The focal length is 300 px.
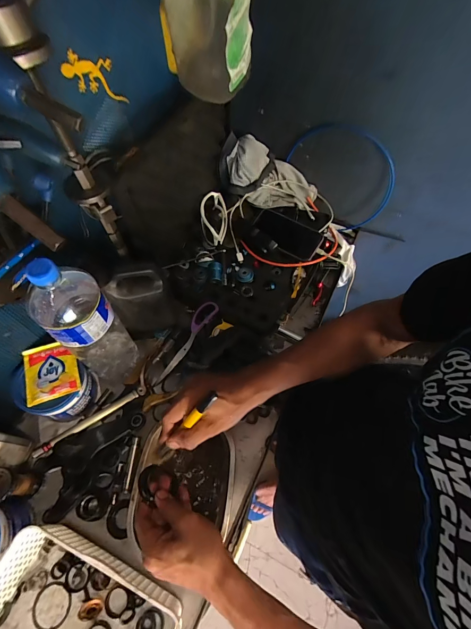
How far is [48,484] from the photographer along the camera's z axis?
0.521m

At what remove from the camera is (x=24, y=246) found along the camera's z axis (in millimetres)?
360

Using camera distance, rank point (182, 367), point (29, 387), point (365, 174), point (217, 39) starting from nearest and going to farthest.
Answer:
1. point (217, 39)
2. point (29, 387)
3. point (182, 367)
4. point (365, 174)

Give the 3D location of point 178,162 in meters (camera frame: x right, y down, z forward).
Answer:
(-0.115, -0.305, 0.602)

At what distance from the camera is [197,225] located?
0.677m

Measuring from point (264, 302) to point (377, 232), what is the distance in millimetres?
372

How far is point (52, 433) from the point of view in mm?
522

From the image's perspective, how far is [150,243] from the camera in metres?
0.565

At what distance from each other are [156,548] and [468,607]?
288 mm

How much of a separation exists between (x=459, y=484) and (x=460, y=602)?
0.068 meters

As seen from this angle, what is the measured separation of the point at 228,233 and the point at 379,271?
1.478 ft

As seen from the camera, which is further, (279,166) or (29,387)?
(279,166)

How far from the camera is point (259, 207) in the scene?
72.7 cm

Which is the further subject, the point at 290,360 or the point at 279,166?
the point at 279,166

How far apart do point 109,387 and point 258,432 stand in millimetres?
294

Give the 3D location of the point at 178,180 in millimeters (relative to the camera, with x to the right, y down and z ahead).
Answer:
(-119, -276, 618)

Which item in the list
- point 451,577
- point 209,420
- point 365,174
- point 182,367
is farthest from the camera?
point 365,174

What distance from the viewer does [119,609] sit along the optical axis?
42.3 centimetres

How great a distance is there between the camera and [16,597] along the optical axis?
0.422 m

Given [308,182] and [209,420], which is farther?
[308,182]

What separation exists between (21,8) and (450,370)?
0.496 metres

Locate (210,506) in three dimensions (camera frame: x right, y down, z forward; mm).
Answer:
(-41, 311, 487)

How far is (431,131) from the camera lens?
521 mm
